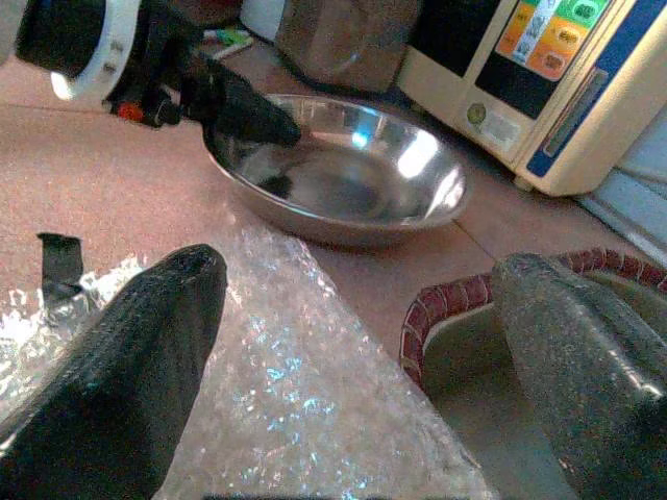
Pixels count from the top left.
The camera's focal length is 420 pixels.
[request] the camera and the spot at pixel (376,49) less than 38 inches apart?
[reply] Yes
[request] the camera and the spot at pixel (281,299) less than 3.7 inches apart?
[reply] No
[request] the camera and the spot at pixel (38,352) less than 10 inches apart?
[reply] Yes
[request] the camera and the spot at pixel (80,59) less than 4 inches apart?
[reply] No
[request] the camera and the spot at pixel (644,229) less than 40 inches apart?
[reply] Yes
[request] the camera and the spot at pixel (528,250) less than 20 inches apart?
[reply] Yes
